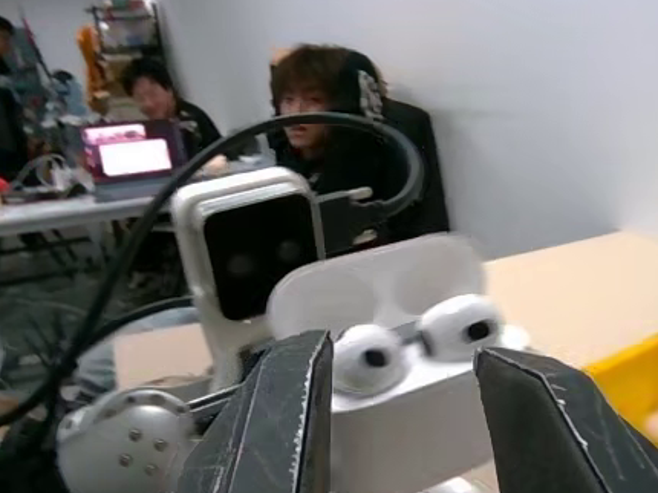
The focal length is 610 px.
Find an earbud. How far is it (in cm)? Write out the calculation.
Position in the image: (462, 323)
Opposite edges: (425, 345), (497, 310)
Apparent size = sqrt((497 - 425)^2 + (345 - 310)^2) = 80 px
Real size: about 1.9 cm
Distance = focal length * real size / apparent size = 610 * 1.9 / 80 = 14.5 cm
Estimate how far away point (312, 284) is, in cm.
16.6
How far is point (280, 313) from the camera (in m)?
0.170
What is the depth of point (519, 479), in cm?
7.9
